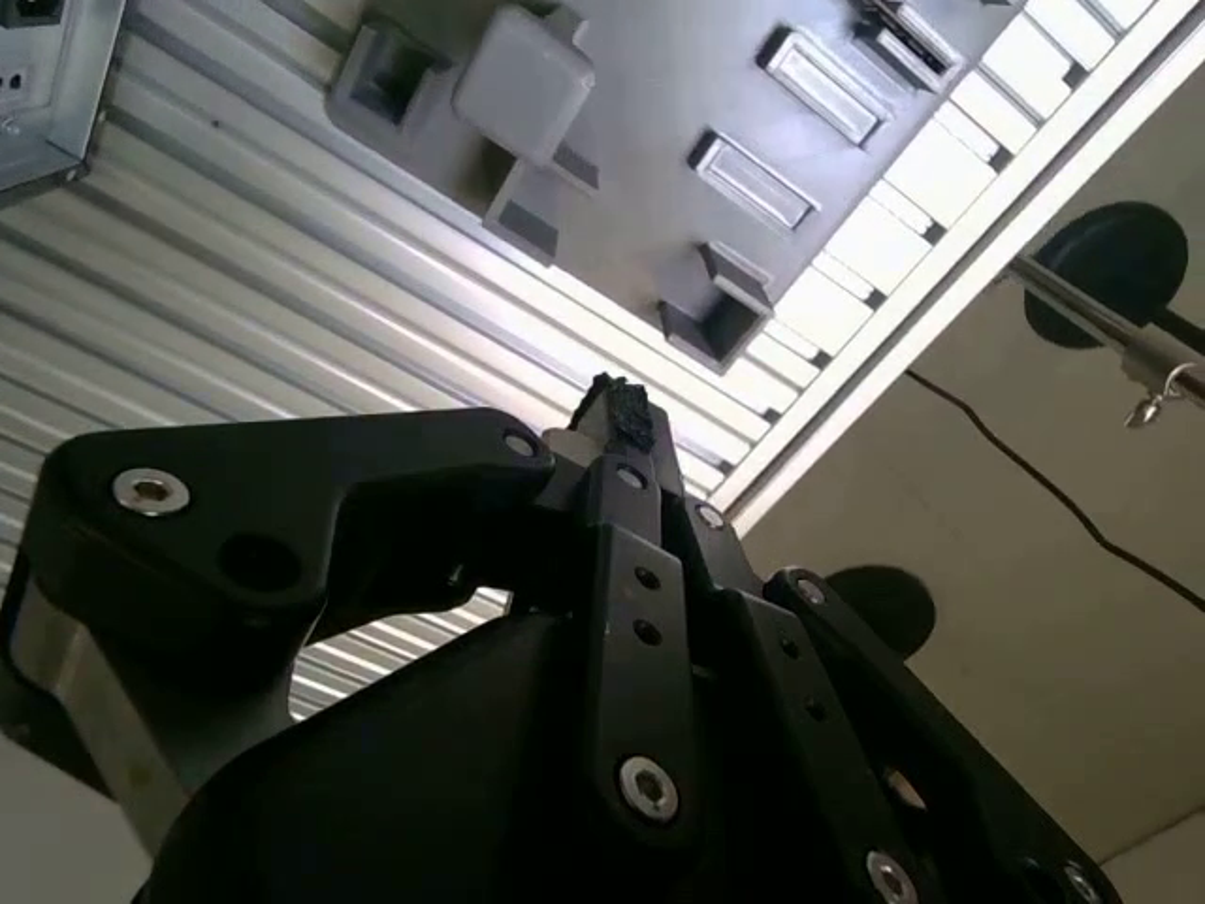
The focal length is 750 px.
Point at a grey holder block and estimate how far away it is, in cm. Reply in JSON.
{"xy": [712, 306], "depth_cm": 35.8}
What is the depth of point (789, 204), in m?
0.33
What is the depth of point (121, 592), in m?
0.06
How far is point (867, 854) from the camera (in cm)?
6.6
